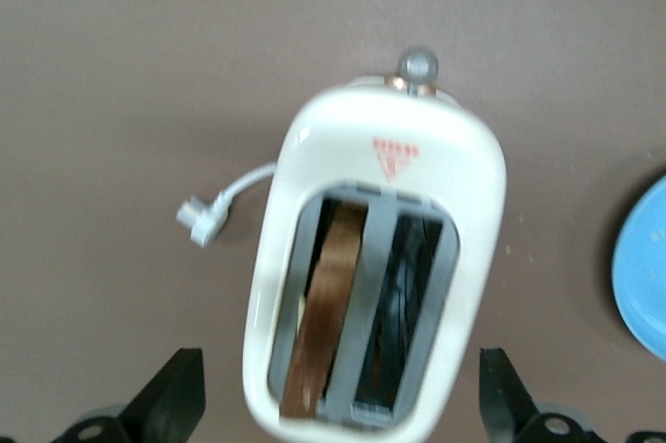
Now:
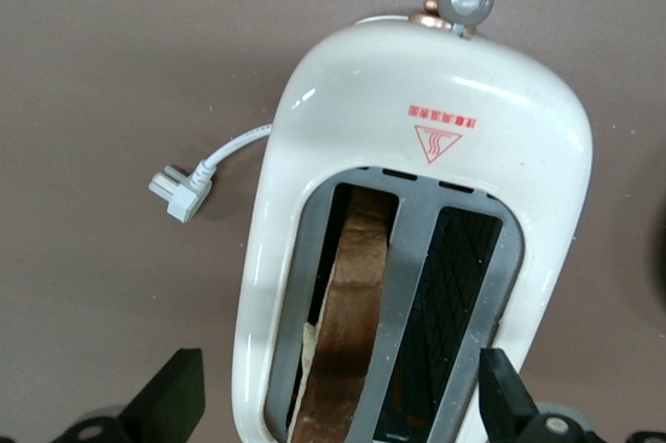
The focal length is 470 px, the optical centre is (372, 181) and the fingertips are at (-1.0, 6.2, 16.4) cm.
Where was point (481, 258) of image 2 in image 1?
[431, 255]
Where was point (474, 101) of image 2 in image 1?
[417, 136]
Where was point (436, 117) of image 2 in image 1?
[392, 147]
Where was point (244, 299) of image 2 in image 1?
[253, 293]
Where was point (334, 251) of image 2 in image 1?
[322, 249]
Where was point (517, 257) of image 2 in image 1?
[455, 252]
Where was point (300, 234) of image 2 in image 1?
[297, 236]
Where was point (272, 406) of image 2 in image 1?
[274, 376]
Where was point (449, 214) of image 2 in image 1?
[405, 220]
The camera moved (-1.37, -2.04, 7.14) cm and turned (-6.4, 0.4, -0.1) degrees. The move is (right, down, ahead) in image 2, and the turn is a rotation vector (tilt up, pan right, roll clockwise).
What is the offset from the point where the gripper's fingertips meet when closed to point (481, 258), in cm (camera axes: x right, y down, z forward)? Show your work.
Same point in image 1: (431, 255)
Lens distortion: small
With the camera's turn undone = (431, 255) rotated by (6.4, -0.4, 0.1) degrees = (427, 202)
Disparity in y = 202 − 258 = -56 px
Pixels from centre = 202 − 181 = 21 px
Depth = (focal length × move down − pixels from centre × move ahead) ÷ disparity = (470 × (-2.04) − 21 × 7.14) ÷ (-56) = (-958.8 − 149.94) ÷ (-56) = -1108.74 ÷ (-56) = 19.8 cm
Right of the camera = (x − centre x) × depth ÷ focal length = (481 − 372) × 19.8 ÷ 470 = 4.6 cm
Down from the camera = (y − centre y) × depth ÷ focal length = (258 − 181) × 19.8 ÷ 470 = 3.2 cm
From the fingertips = (right, down, depth) − fingertips = (4.6, 3.2, 19.8) − (-1.0, 6.2, 16.4) = (5.6, -3.0, 3.4) cm
Between the fingers? no
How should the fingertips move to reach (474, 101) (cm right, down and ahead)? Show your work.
Same point in image 1: (417, 136)
Lens distortion: small
With the camera's turn undone = (417, 136) rotated by (6.4, -0.4, 0.1) degrees = (415, 82)
Disparity in x = 415 − 474 = -59 px
Pixels from centre = 415 − 372 = 43 px
Depth = (focal length × move right − pixels from centre × move ahead) ÷ disparity = (470 × (-1.37) − 43 × 7.14) ÷ (-59) = (-643.9 − 307.02) ÷ (-59) = -950.92 ÷ (-59) = 16.1 cm
Right of the camera = (x − centre x) × depth ÷ focal length = (474 − 372) × 16.1 ÷ 470 = 3.5 cm
Down from the camera = (y − centre y) × depth ÷ focal length = (101 − 181) × 16.1 ÷ 470 = -2.7 cm
From the fingertips = (right, down, depth) − fingertips = (3.5, -2.7, 16.1) − (-1.0, 6.2, 16.4) = (4.5, -8.9, -0.3) cm
Between the fingers? no
